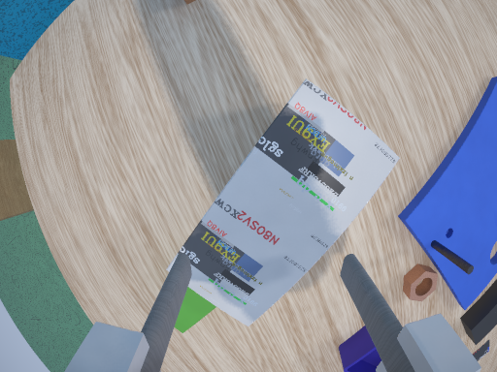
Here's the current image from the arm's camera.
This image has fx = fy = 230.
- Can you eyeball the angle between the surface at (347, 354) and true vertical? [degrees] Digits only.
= 0
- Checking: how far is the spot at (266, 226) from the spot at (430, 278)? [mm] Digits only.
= 180
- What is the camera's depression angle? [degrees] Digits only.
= 78
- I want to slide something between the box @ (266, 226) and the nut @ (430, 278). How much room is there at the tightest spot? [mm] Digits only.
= 113
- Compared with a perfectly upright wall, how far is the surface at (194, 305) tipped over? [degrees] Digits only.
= 90
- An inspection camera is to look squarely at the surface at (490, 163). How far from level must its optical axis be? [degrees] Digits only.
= 90
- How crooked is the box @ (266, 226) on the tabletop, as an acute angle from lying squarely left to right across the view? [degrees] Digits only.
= 53
